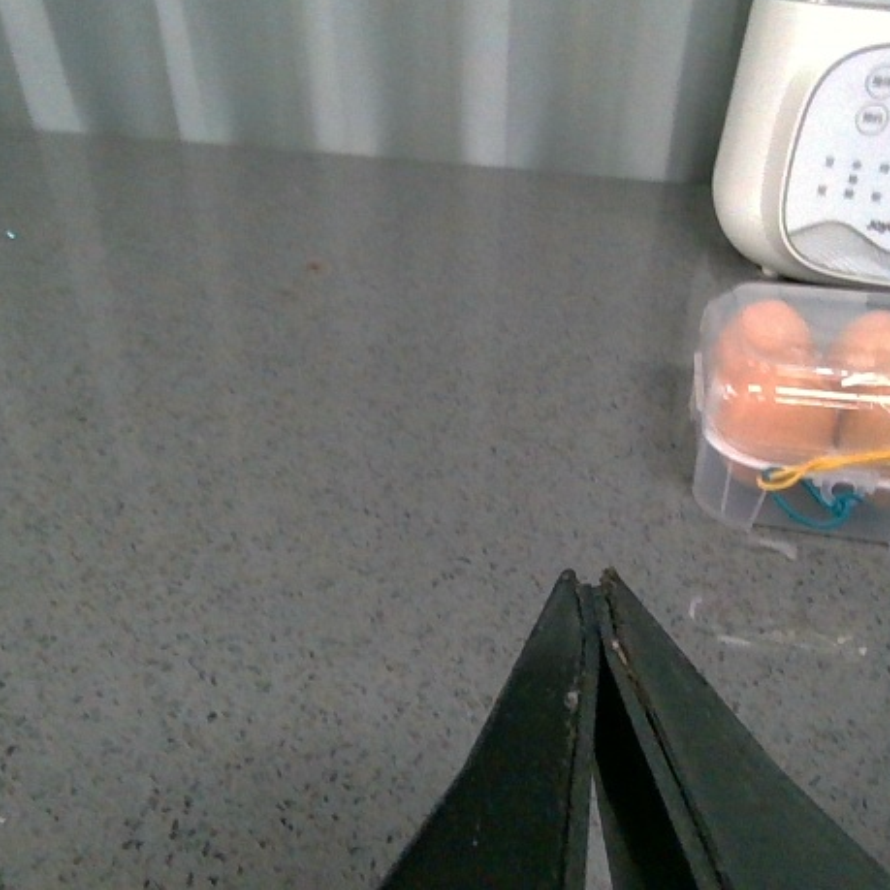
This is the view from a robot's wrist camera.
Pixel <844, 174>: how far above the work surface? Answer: 82 mm
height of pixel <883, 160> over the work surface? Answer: 93 mm
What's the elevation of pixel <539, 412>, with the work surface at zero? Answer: 0 mm
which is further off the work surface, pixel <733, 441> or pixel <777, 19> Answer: pixel <777, 19>
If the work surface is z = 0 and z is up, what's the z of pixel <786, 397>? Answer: 54 mm
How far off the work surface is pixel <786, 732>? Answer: 0 mm
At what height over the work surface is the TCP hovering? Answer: 116 mm
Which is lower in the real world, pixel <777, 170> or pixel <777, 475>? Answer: pixel <777, 475>
